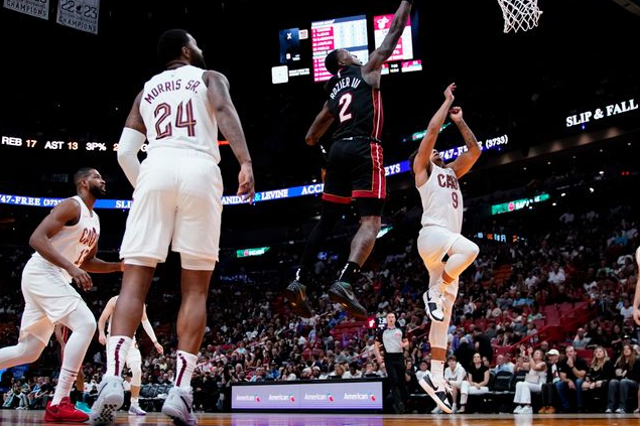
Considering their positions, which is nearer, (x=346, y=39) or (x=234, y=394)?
(x=234, y=394)

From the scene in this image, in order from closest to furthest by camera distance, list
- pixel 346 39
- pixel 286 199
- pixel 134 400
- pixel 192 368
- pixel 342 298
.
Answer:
pixel 192 368 < pixel 342 298 < pixel 134 400 < pixel 346 39 < pixel 286 199

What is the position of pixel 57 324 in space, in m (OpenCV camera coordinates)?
(-2.19, 0.93, 6.12)

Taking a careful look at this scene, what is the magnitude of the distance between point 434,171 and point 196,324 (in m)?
3.69

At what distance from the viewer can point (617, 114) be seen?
73.4 feet

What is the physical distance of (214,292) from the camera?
32506 millimetres

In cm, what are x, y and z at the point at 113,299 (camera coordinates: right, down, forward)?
(-245, 103, 869)

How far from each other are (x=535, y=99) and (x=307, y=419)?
20857 millimetres

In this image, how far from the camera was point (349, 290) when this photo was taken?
5225 millimetres

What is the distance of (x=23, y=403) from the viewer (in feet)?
64.2

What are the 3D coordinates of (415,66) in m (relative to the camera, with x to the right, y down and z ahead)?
(3.05, -4.65, 23.19)

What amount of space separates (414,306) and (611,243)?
18.8ft

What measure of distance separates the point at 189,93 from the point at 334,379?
9613mm

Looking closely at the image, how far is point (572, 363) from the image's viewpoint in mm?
11466

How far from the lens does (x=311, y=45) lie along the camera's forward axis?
2511 centimetres

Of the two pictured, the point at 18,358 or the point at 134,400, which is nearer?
the point at 18,358

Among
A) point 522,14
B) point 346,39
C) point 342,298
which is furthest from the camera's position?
point 346,39

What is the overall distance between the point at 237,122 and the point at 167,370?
1706 cm

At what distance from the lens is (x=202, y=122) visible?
4.03 metres

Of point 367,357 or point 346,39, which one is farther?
point 346,39

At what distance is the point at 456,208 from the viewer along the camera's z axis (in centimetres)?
700

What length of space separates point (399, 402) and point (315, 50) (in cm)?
1603

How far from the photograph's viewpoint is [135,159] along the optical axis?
4.39 meters
